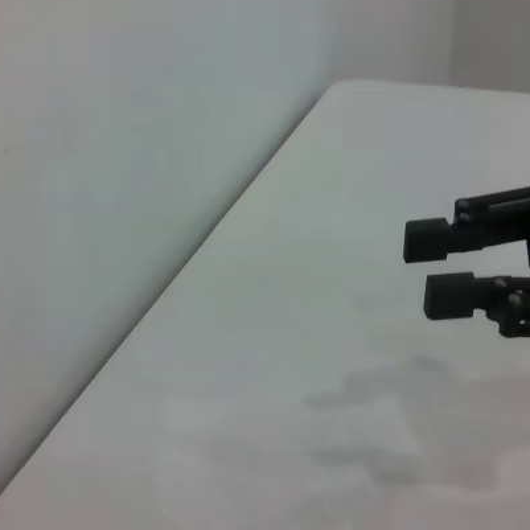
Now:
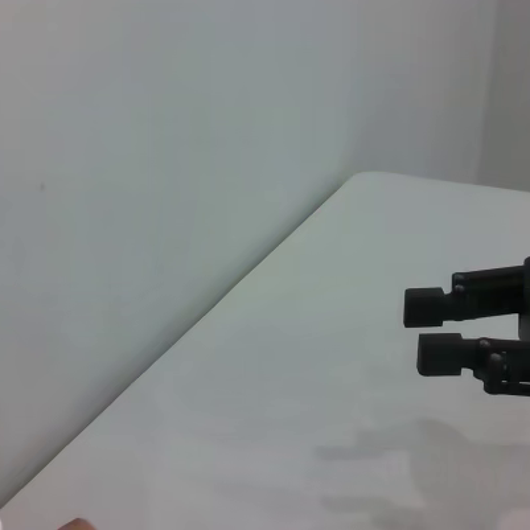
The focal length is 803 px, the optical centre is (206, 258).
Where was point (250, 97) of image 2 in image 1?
[218, 7]
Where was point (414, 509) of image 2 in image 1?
[421, 450]
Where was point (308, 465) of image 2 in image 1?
[306, 410]
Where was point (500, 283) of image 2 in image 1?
[508, 210]
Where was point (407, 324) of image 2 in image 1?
[408, 259]
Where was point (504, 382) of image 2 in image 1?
[522, 323]
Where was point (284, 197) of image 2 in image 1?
[258, 114]
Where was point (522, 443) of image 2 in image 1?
[527, 370]
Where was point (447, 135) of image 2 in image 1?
[419, 30]
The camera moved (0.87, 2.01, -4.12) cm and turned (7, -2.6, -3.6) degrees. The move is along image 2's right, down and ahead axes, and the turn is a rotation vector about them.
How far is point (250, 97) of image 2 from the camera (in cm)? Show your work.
Same point in image 1: (218, 7)
Lens distortion: small
Corrected for the turn = (218, 7) rotated by (-7, 2.6, 3.6) degrees = (266, 113)
Disparity in x = 266 - 250 = 16 px
Pixels from centre = 266 - 206 = 60 px
Depth = (focal length * move right - pixels from centre * move ahead) / disparity = (803 * 0.87 - 60 * (-4.12)) / 16 = (698.61 - (-247.2)) / 16 = 945.81 / 16 = 59.1 cm
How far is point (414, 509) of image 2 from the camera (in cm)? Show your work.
Same point in image 1: (421, 450)
Lens distortion: small
Corrected for the turn = (421, 450) rotated by (-7, 2.6, 3.6) degrees = (454, 576)
Disparity in y = 576 - 509 = 67 px
Pixels from centre = 576 - 258 = 318 px
Depth = (focal length * move down - pixels from centre * move ahead) / disparity = (803 * 2.01 - 318 * (-4.12)) / 67 = (1614.03 - (-1310.16)) / 67 = 2924.19 / 67 = 43.6 cm
